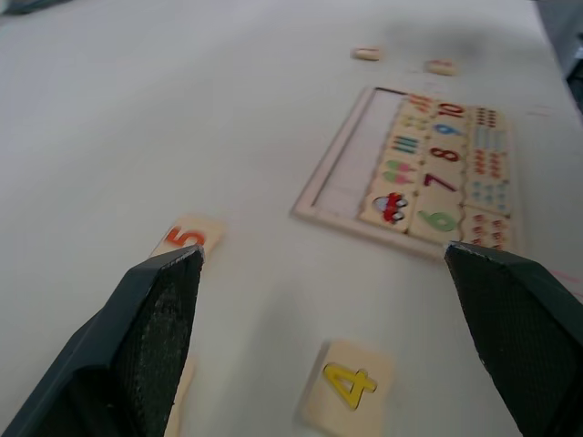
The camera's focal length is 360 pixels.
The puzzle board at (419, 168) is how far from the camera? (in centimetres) 24.3 centimetres
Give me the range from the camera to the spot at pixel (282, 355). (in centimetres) 14.8 centimetres
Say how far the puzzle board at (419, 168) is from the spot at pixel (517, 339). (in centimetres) 18.7 centimetres
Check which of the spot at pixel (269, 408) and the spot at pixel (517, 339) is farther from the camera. The spot at pixel (269, 408)
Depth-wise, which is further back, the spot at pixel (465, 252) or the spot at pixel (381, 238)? The spot at pixel (381, 238)
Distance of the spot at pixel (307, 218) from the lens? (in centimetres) 20.6 centimetres
